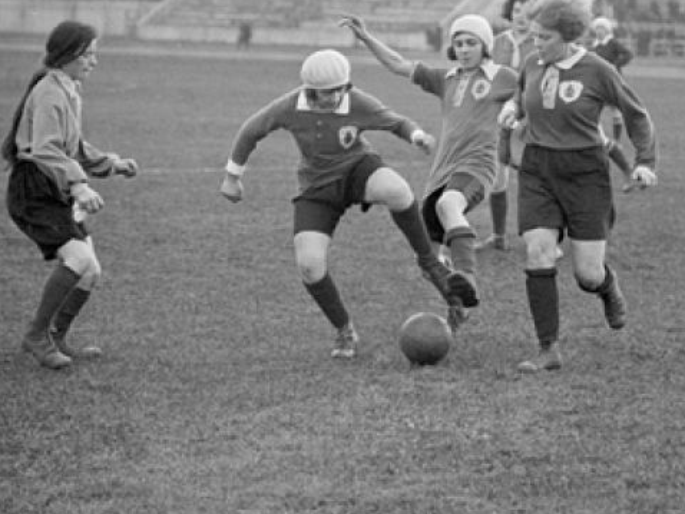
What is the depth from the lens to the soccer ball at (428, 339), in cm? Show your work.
Edges: (397, 337), (453, 337)
Actual size parallel to the image plane ≈ 29.6 cm
Apparent size = 453 − 397 = 56 px
Focal length ≈ 1500 px
Depth = focal length × actual size ÷ apparent size = 1500 × 29.6 ÷ 56 = 792.9 cm
